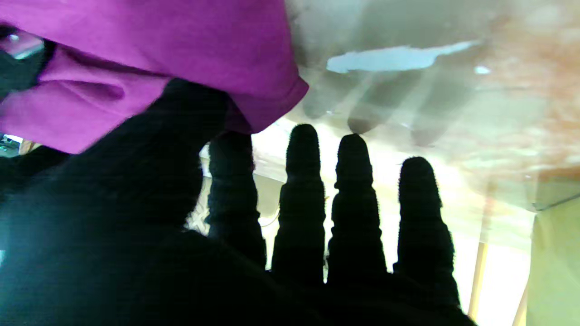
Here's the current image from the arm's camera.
Q1. Quick check: how far is point (392,161) from point (430,88)? Give it in inches.
A1. 3.5

Q2. 2 inches: is point (419,143) farther than that from the camera? Reply YES or NO.
A2. YES.

Q3. What's the z-distance of point (392,161) from the camera? Give it in inches.
A3. 6.7

Q4. What's the depth of point (271,185) in this frame? Give it in inches.
A4. 22.4

Q5. Is point (430,88) nearer than 7 inches to the camera or not? Reply YES or NO.
A5. YES.

Q6. How far away does point (457,239) sit from the point where this was shot? Give it in inches.
A6. 15.3

Q7. what is distance of point (370,87) to the camera
Give it in inches.
A7. 3.9

